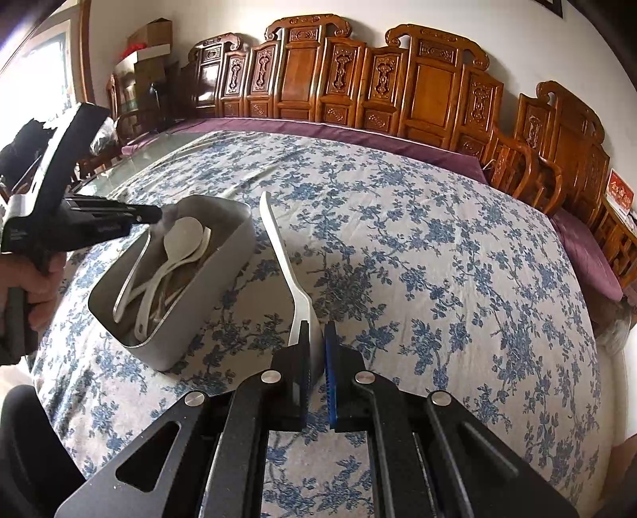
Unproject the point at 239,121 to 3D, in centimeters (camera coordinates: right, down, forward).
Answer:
(-44.2, -84.4, 117.1)

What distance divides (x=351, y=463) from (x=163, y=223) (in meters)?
0.330

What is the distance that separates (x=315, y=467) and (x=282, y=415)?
13.5cm

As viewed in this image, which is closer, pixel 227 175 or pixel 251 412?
pixel 251 412

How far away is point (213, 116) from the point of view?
132.0cm

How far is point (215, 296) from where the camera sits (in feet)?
0.787

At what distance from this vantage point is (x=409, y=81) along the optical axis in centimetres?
85.3

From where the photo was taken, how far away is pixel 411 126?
0.972 metres

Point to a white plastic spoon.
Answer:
(279, 247)

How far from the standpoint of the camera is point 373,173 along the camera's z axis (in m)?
0.457

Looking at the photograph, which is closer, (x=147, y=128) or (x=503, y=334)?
(x=503, y=334)

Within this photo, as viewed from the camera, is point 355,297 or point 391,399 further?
point 355,297

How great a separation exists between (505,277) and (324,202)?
30.5 centimetres

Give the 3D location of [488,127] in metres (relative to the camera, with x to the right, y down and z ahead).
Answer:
(0.811, -0.668, 0.802)

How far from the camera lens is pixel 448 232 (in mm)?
342

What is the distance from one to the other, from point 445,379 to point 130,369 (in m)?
0.314

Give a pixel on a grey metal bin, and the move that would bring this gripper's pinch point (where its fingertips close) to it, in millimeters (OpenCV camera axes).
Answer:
(223,271), offset (-98, -34, 111)

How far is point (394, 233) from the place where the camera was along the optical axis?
1.088 feet

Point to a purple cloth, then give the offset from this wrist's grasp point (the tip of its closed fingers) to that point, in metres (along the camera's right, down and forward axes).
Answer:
(358, 136), offset (0.183, -0.622, 0.829)

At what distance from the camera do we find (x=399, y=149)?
2.871 ft
